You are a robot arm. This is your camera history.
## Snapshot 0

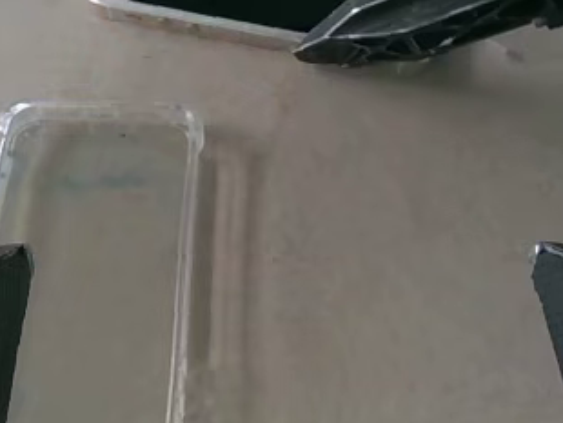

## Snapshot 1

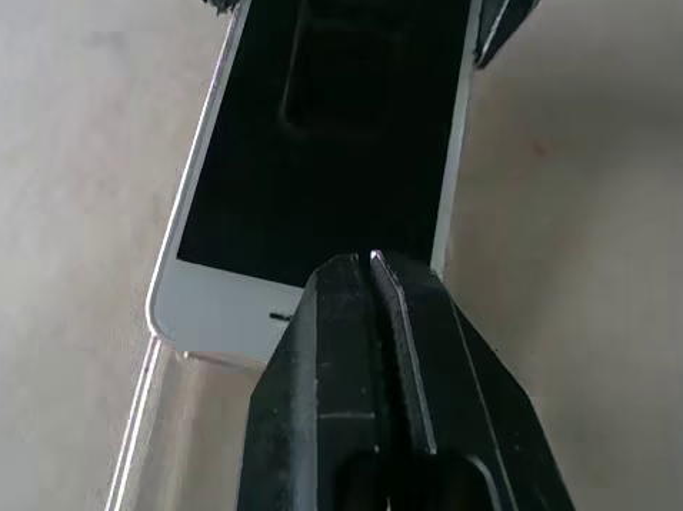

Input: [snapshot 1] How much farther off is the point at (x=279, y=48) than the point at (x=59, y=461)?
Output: about 2.1 centimetres
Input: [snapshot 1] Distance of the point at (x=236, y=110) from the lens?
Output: about 12.0 centimetres
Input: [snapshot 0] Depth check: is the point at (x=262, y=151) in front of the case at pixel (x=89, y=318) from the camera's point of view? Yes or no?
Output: no
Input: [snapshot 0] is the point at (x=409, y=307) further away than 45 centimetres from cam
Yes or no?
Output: no
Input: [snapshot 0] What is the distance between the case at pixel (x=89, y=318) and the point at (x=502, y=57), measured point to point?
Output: about 15.5 centimetres
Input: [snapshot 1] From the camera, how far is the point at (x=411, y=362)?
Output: about 6.4 centimetres
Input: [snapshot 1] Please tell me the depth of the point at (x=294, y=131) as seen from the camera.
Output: about 11.7 centimetres
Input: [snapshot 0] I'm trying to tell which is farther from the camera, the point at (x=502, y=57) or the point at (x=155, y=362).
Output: the point at (x=502, y=57)
